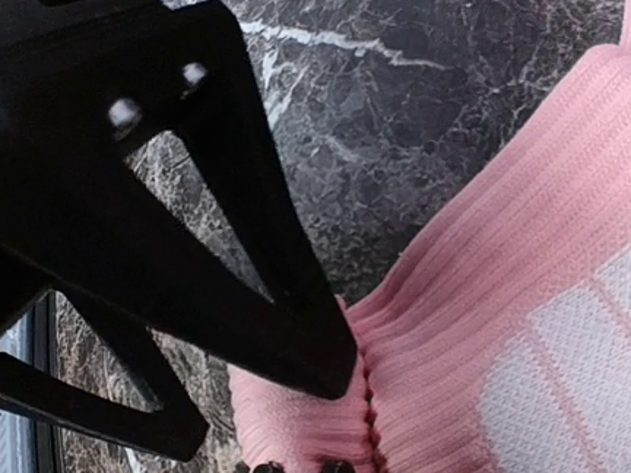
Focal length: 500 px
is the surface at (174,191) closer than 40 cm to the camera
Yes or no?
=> Yes
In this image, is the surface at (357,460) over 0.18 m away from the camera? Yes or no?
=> No
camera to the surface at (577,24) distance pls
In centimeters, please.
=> About 10.0 cm
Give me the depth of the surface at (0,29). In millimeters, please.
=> About 52 mm
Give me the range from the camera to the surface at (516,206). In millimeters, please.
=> About 85 mm
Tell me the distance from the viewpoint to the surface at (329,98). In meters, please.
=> About 0.156 m
